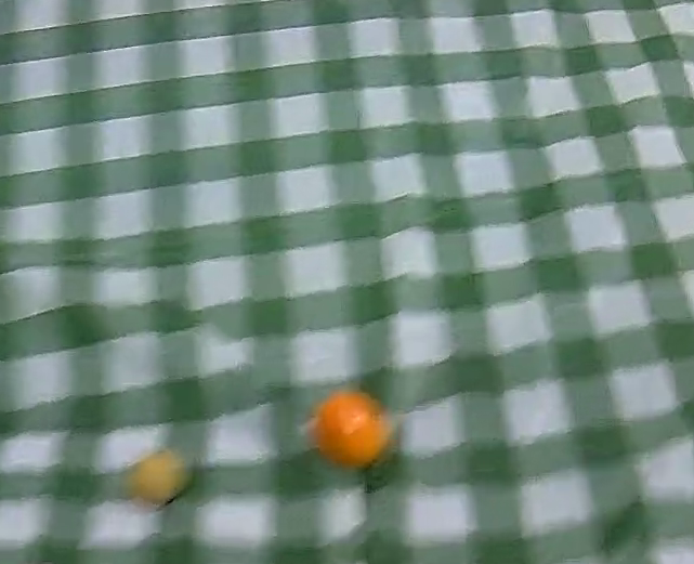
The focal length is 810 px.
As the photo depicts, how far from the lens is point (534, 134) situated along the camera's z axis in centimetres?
54.2

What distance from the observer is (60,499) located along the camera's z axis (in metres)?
0.404

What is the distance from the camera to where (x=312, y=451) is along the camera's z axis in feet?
1.418

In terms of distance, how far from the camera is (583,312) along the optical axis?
46.6 cm

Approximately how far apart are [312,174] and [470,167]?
10.5cm

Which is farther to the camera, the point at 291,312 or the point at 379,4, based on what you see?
the point at 379,4

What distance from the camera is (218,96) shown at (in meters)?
0.558

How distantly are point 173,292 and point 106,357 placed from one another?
0.060 meters

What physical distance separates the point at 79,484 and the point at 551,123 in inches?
15.13

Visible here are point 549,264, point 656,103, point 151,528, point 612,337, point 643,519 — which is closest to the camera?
point 643,519

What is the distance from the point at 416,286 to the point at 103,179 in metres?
0.226

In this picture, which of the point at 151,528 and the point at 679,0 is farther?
the point at 679,0

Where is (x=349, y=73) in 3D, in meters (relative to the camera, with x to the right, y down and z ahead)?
(0.002, -0.149, 0.563)

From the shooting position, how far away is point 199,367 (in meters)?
0.466

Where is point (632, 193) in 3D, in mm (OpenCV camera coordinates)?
(186, -61, 507)

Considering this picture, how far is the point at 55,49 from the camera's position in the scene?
1.839ft

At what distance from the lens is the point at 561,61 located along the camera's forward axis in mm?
565

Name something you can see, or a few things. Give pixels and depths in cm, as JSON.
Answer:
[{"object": "green-and-white checked cloth", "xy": [347, 93], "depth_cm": 55.8}]
